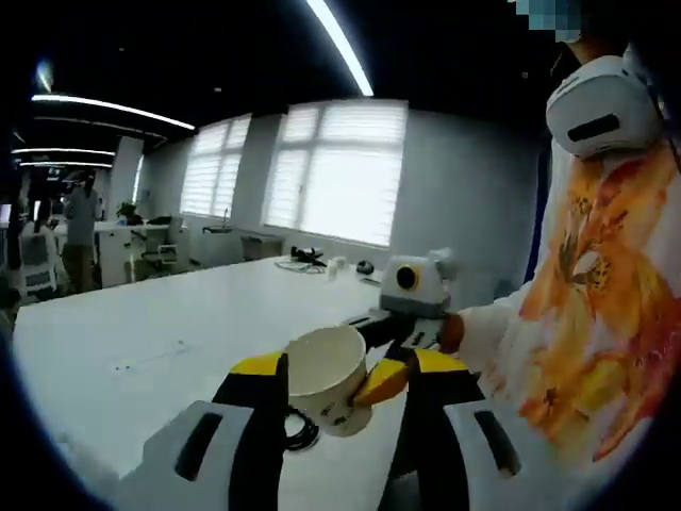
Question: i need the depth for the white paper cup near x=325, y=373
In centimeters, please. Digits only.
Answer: 16.1

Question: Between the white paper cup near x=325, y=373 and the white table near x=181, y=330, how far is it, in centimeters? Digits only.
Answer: 63.6

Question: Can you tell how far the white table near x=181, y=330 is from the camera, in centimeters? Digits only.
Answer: 52.7

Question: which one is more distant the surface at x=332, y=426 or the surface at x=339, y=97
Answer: surface at x=339, y=97

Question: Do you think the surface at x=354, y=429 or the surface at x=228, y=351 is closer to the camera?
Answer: surface at x=354, y=429

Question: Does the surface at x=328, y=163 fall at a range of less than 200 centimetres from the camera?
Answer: no

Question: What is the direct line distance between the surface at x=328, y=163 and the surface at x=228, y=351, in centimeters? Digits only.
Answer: 245.0

